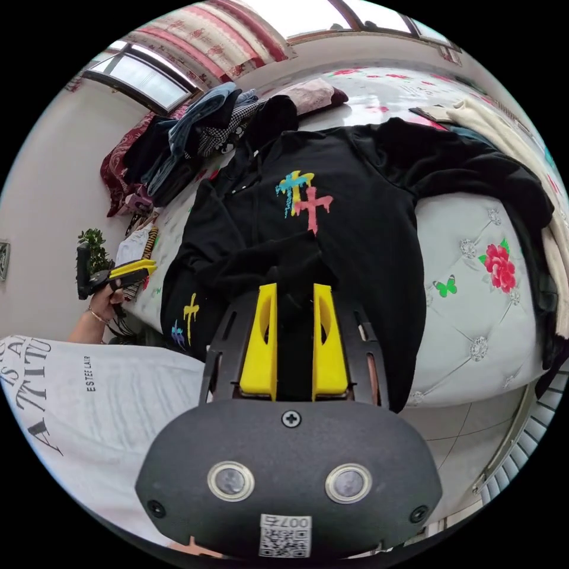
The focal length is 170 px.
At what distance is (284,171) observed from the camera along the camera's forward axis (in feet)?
1.08

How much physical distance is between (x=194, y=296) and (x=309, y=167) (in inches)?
15.53

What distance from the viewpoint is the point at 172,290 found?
0.43m

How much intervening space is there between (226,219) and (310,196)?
0.699 ft

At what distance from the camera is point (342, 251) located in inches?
9.10

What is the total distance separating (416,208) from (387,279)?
0.473 ft

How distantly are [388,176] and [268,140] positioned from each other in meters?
0.41

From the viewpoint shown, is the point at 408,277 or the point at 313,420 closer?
the point at 313,420

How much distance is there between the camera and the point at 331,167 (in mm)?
274

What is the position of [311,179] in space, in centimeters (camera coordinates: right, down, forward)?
(5.2, -21.9, 28.6)

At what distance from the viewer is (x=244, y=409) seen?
0.05 metres

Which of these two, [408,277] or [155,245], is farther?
[155,245]

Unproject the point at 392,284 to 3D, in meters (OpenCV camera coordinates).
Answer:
(0.137, -0.006, 0.187)

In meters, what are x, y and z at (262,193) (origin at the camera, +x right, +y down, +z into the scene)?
(-0.052, -0.217, 0.337)

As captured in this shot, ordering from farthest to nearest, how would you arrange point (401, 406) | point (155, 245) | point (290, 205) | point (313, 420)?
point (155, 245) > point (290, 205) > point (401, 406) > point (313, 420)

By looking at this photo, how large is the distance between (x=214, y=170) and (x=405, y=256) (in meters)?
0.76

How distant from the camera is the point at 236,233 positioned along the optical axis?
0.34 meters

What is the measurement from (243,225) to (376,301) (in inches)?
11.77

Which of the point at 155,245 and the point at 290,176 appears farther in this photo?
the point at 155,245

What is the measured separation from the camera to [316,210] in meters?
0.27

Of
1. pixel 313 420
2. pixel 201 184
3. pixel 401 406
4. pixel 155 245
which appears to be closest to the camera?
pixel 313 420

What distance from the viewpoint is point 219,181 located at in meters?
0.47

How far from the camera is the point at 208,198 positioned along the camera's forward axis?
0.45 m
